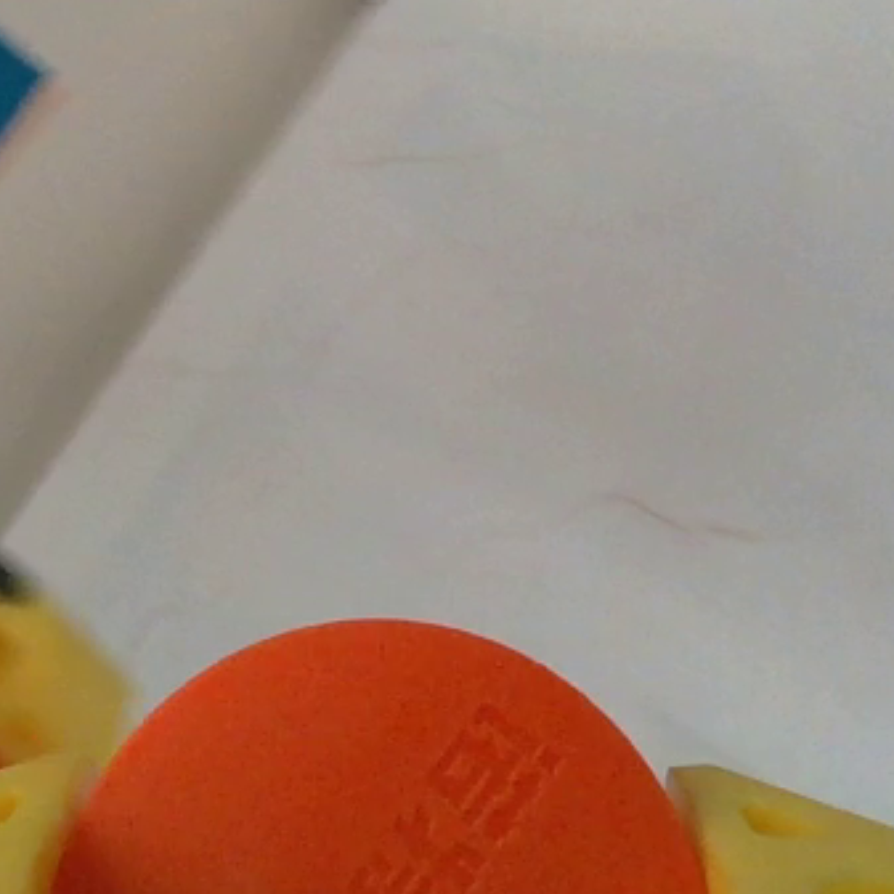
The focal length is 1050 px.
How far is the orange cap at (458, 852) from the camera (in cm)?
7.7
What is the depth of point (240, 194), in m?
0.73
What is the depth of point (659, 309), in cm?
44.5
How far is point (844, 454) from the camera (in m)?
0.36
